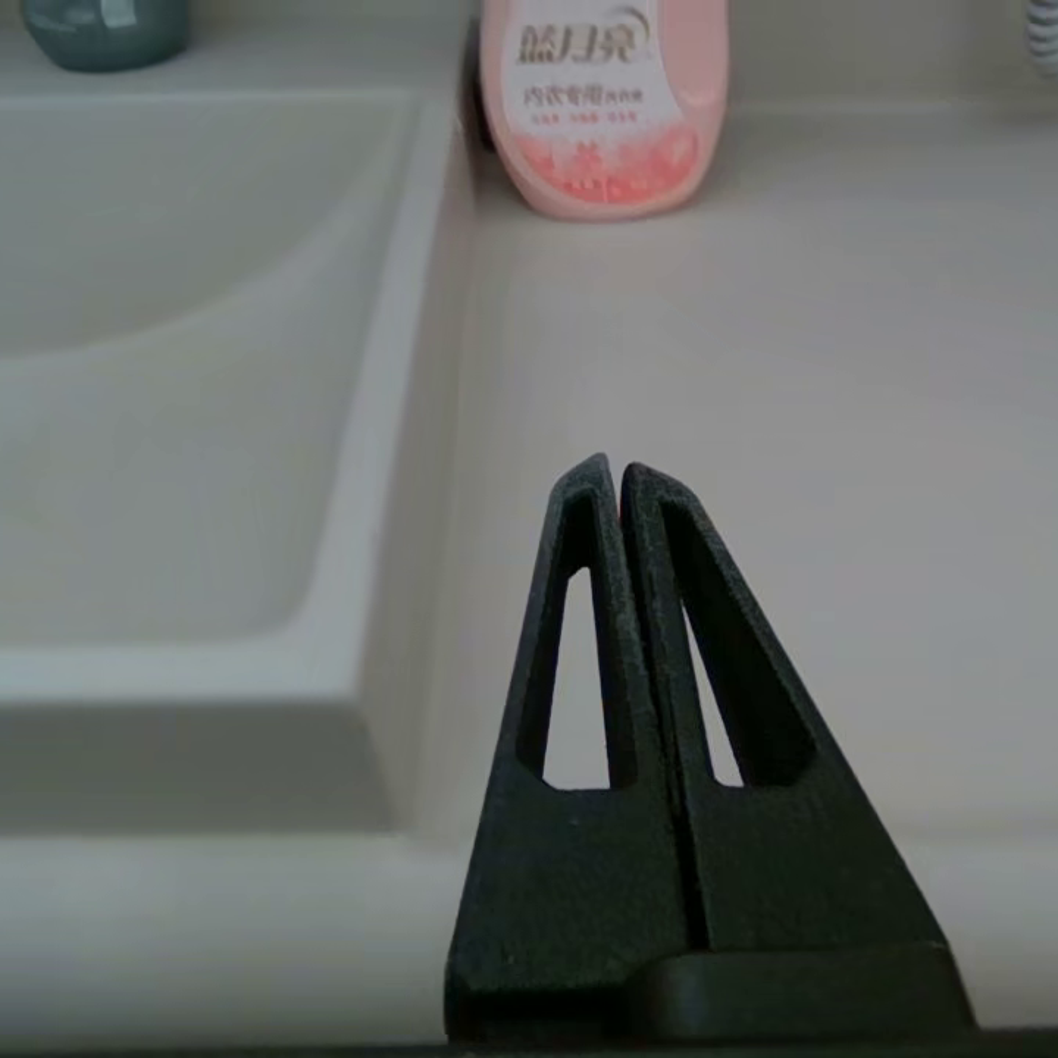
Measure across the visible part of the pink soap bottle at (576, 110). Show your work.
Physical size ≈ 10.2 cm
Edge pixels: (485, 110), (723, 110)
Size in the image = 723 - 485 = 238 px
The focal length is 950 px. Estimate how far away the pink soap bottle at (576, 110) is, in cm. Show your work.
Distance from the camera = focal length * physical size / size in the image = 950 * 10.2 / 238 = 40.7 cm
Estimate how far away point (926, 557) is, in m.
0.29
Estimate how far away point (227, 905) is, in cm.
21.9
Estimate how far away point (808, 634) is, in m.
0.28
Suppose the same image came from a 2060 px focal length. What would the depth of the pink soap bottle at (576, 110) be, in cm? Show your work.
Distance from the camera = focal length * physical size / size in the image = 2060 * 10.2 / 238 = 88.3 cm
